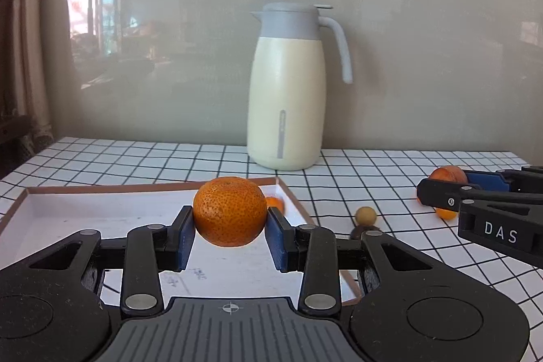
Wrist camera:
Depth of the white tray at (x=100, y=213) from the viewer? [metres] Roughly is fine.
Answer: Depth: 0.36 metres.
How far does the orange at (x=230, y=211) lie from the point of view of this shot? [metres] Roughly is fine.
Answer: Roughly 0.13 metres.
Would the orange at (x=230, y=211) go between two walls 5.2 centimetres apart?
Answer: yes
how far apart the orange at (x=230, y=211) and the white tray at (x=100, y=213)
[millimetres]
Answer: Straight line: 285 millimetres.
